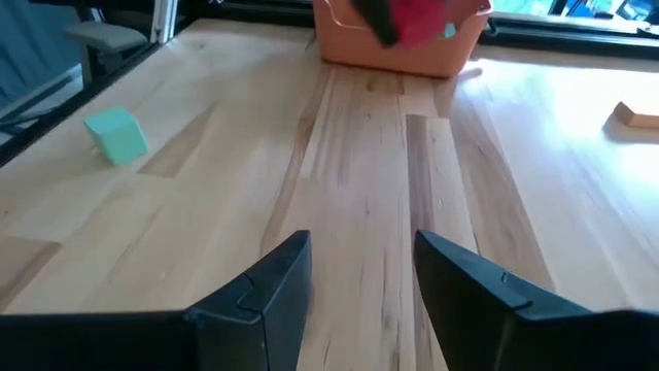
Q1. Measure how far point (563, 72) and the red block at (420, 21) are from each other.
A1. 356 mm

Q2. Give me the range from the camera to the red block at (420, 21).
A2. 193 mm

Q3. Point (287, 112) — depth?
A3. 335 mm

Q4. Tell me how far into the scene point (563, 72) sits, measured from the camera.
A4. 439 mm

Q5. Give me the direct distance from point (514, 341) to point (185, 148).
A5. 285 mm

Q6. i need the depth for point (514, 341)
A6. 57 mm

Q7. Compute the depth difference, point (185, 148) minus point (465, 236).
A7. 54 mm

